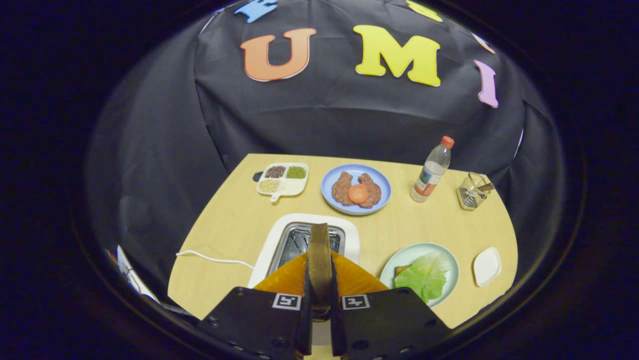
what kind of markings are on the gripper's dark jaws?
each jaw has a small square black and white tag on it.

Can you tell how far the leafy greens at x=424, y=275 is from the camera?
229 mm

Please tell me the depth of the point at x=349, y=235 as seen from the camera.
193 mm

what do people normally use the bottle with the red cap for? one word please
drinking

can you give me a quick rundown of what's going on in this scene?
a gripper is reaching over a light wooden table set with food on plates, a divided tray, a bottle and a white appliance-like thing with a metal inside. behind the table there's a dark cloth with big colorful letters on it.

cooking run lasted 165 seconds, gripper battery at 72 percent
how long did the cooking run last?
165 seconds

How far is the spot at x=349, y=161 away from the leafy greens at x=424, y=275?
497 mm

